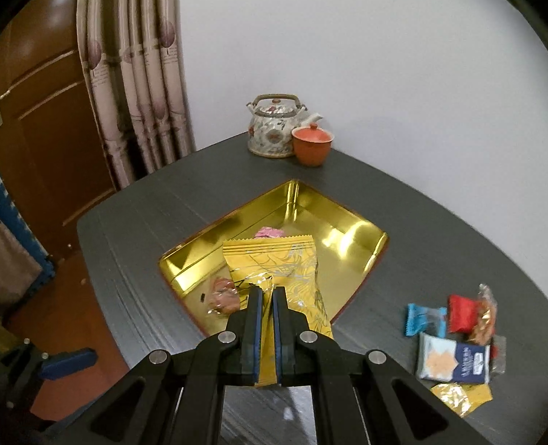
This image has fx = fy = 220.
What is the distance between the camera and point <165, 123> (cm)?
approximately 86.8 centimetres

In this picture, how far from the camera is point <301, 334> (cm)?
approximately 7.7 centimetres

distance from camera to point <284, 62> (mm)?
approximately 488 millimetres

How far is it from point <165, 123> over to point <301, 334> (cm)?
approximately 106.2 centimetres

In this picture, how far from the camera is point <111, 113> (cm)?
approximately 65.3 centimetres

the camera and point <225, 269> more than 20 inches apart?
no

